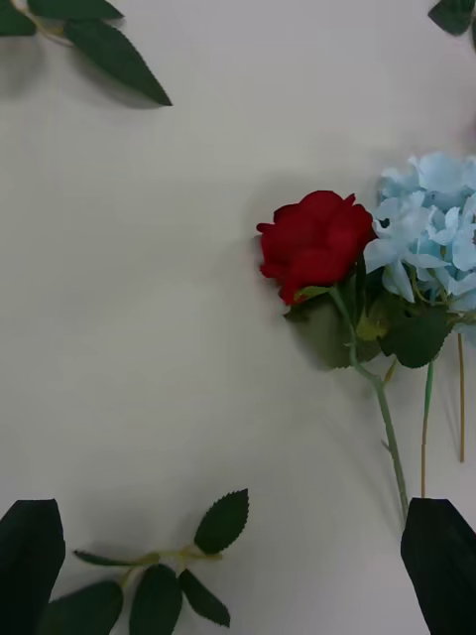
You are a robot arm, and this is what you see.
Input: Depth comparison between point [56, 314] and point [342, 163]: which is farther? Answer in JSON.
Output: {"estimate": "point [342, 163]"}
Input: Okay, point [87, 454] versus point [429, 24]: which one's closer to the camera? Answer in JSON.
Output: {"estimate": "point [87, 454]"}
Input: Tell me how far into the scene point [55, 272] sits, measured from the camera. Measure in centimeters. Answer in JSON.
Output: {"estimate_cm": 23.5}
Input: Work out how far point [18, 456] is from the camera's viewpoint. Measure in centimeters. Answer in JSON.
Output: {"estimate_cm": 21.6}
Input: Please compute the straight-line distance between point [87, 454] and point [384, 610]. Measure in centimeters. Answer in JSON.
Output: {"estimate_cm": 28.0}
Input: What distance is point [384, 610] from the camera at (centimeters)? Answer in JSON.
Output: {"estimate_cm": 31.9}
